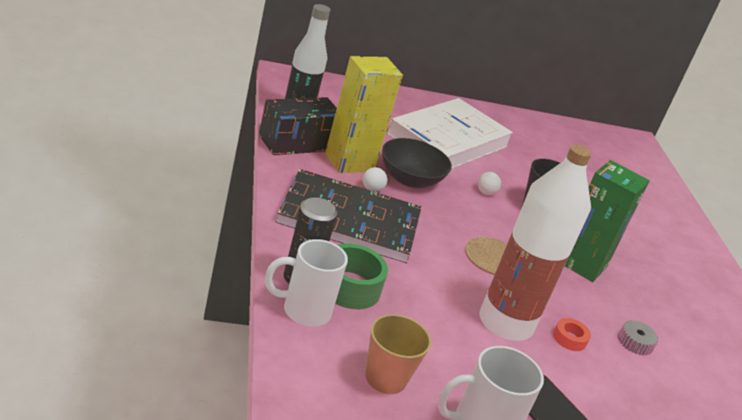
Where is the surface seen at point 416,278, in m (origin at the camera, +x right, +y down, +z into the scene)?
(0.072, 0.107, 1.456)

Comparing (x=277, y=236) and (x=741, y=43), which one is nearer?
(x=277, y=236)

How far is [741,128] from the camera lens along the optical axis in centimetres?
425.3

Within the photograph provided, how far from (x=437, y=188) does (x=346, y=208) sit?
0.752ft

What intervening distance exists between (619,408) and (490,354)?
0.259m

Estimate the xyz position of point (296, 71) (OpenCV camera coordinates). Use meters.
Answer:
(-0.136, -0.253, 1.695)

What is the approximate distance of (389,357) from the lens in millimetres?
1183

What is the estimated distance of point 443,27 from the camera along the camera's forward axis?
193.9 cm

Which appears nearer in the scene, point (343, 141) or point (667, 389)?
point (667, 389)

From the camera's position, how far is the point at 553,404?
50.49 inches

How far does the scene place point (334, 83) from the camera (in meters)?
1.941

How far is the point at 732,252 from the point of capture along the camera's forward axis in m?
3.291

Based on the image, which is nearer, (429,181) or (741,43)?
(429,181)

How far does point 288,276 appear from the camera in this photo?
4.455 ft

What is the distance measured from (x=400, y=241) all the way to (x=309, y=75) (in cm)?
38.9

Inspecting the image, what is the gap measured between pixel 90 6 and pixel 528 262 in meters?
2.800

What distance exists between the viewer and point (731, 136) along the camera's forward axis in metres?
4.147

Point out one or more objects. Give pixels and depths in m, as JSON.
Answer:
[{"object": "ball", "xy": [489, 183], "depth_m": 1.692}, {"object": "bowl", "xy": [415, 162], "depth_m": 1.730}]
